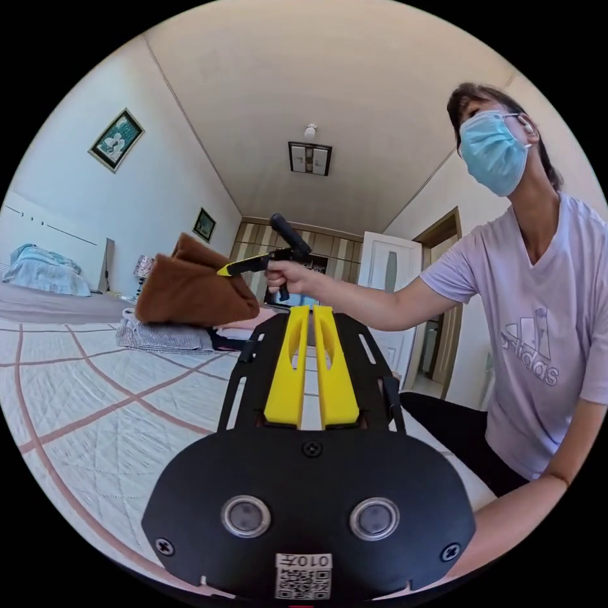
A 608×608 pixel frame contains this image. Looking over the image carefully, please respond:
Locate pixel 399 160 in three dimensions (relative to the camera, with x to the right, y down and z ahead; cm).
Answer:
(130.4, -198.6, 180.7)

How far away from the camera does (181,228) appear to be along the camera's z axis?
2361mm

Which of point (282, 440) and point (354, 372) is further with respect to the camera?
point (354, 372)

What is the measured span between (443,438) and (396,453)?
1.962 ft

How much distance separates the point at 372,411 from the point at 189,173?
345.1 cm

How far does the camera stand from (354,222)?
381.8 centimetres

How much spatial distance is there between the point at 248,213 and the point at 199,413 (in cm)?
493.3

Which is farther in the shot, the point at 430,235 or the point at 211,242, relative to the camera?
the point at 211,242

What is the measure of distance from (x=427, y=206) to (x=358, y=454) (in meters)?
3.132

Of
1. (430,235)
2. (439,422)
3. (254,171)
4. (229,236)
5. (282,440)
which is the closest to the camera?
(282,440)

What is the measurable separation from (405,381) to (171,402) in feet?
8.932

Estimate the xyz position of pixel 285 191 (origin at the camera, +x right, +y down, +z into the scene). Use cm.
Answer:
(-37.2, -223.8, 320.1)

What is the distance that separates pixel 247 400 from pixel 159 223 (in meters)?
2.924

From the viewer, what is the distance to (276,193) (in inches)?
129.92

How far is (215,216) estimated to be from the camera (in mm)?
3186

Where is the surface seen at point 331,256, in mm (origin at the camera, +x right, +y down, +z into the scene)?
(691, -1196, 4396)

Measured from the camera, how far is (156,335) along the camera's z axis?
44.8 cm

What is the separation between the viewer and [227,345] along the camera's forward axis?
0.623 metres

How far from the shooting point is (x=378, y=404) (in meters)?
0.061

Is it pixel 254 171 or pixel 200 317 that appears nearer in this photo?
pixel 200 317

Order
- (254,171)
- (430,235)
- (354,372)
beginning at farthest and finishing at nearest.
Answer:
(254,171) > (430,235) > (354,372)

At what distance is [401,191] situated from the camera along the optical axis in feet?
7.874

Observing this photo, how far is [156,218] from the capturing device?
5.876ft
